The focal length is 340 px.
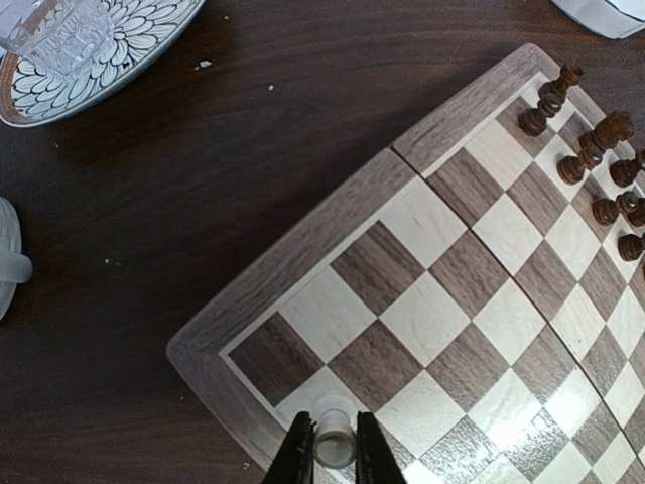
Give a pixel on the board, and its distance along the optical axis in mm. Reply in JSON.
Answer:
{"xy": [432, 304], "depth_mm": 141}

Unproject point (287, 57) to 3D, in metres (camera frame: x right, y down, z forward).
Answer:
(-0.029, -0.126, 0.195)

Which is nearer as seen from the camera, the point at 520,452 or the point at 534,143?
the point at 520,452

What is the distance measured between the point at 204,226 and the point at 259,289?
58 millimetres

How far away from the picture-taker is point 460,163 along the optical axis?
0.502 feet

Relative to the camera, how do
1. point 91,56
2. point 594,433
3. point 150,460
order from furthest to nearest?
point 91,56 > point 150,460 > point 594,433

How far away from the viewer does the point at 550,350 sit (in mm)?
137

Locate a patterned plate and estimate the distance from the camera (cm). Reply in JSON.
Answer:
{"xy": [101, 50], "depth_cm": 18.6}

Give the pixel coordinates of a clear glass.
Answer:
(61, 36)

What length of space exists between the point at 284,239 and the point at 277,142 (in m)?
0.067

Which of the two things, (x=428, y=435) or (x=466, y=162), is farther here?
(x=466, y=162)

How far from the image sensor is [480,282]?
143 millimetres

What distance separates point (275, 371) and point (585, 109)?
23.6 cm

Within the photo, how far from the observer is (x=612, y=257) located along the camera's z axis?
14.5cm

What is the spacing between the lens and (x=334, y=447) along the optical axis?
0.083 meters

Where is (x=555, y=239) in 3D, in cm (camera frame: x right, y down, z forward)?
(11.3, -0.6, 14.7)

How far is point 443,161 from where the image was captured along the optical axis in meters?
0.153

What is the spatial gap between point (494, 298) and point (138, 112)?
0.238m

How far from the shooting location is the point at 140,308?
6.55 inches

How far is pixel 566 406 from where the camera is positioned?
131mm
